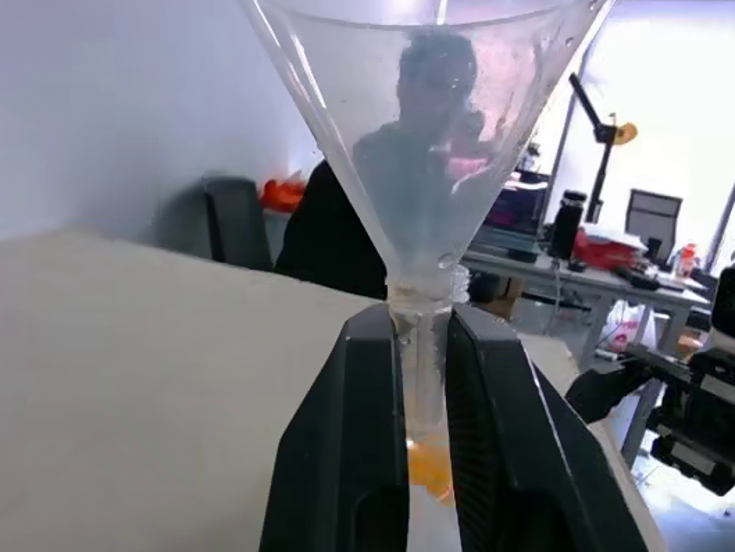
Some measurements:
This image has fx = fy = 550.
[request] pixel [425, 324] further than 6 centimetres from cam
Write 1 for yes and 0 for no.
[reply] 1
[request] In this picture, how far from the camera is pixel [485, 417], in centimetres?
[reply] 6.4 centimetres
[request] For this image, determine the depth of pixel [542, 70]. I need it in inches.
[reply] 3.3 inches
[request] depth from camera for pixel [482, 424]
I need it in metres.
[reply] 0.064 metres
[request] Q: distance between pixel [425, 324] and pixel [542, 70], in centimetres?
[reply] 4.5 centimetres
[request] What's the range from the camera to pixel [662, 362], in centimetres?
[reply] 26.7 centimetres
